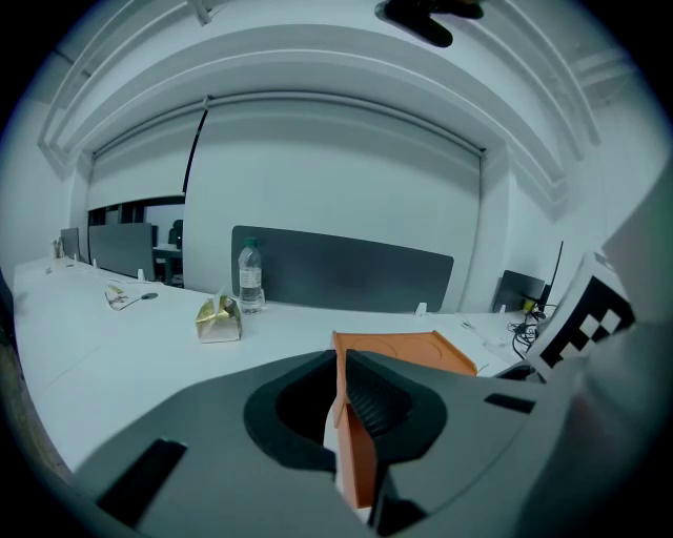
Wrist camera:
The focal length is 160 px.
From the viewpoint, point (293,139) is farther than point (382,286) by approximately 9cm.
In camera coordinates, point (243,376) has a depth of 6cm.
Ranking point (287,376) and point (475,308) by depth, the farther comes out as point (475,308).
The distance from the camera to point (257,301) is 45cm.
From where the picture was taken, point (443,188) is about 76cm away.
